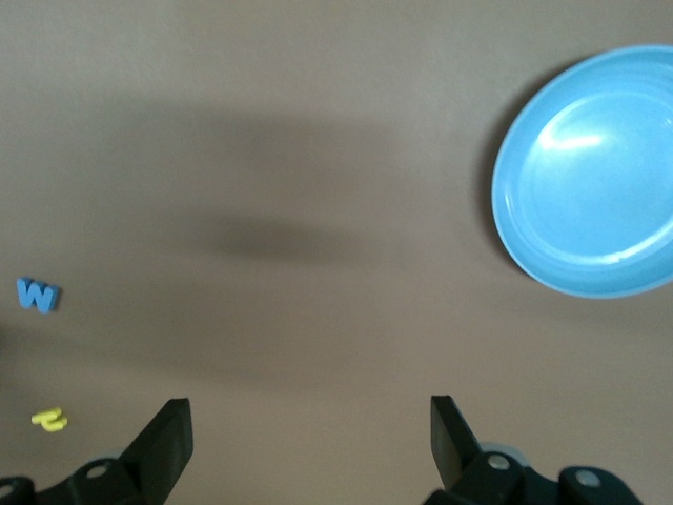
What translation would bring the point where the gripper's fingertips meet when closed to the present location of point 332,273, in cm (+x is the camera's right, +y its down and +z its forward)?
(0.5, -4.2, 22.6)

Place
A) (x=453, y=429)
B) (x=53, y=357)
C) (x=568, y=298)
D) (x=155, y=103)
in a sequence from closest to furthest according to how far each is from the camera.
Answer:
(x=453, y=429) < (x=155, y=103) < (x=568, y=298) < (x=53, y=357)

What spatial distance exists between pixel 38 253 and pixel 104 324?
9.6 cm

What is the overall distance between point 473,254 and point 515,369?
13.3 centimetres

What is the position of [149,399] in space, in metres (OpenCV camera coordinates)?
(-0.214, 0.164, 0.457)

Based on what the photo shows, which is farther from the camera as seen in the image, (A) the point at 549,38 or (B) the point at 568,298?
(B) the point at 568,298

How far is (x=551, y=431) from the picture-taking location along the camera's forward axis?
0.426 m

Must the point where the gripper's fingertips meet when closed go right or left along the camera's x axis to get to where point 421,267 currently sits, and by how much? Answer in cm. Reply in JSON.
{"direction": "right", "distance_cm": 8.8}

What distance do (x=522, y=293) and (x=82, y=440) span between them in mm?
528

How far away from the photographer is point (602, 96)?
1.039 ft

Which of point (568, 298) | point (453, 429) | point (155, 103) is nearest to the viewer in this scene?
point (453, 429)

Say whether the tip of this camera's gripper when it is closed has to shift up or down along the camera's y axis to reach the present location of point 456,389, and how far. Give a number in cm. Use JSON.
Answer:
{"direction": "down", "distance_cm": 8.1}

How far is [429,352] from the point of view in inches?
16.07

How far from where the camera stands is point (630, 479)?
437 millimetres

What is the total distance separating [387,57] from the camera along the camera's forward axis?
32.7 cm

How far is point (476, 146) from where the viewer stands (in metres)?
0.342

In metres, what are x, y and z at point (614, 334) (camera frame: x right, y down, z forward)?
(0.264, 0.076, 0.386)

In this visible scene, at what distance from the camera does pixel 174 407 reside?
138 mm

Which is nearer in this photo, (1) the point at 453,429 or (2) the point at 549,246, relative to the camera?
(1) the point at 453,429

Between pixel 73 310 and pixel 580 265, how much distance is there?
503mm

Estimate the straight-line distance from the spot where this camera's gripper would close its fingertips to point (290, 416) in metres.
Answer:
0.311

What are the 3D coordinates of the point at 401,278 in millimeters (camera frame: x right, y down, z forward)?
(59, 23, 385)

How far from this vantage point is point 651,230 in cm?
34.6

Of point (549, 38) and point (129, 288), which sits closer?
point (549, 38)

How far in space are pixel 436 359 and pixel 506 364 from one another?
0.226ft

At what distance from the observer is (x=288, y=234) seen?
1.248 feet

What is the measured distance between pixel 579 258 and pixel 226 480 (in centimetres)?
46.0
